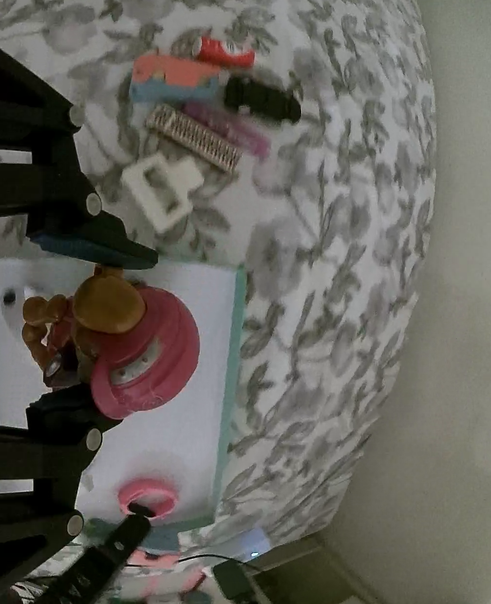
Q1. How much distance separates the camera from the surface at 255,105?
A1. 206 mm.

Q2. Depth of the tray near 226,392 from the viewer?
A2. 254 mm.

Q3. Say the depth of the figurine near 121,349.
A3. 84 mm.

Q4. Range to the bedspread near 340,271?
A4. 310 mm.

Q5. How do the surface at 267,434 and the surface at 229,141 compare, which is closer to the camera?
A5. The surface at 229,141.

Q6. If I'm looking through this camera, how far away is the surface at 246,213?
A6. 250 mm.

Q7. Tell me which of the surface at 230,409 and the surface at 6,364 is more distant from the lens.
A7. The surface at 230,409.

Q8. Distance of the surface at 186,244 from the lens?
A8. 231 mm.

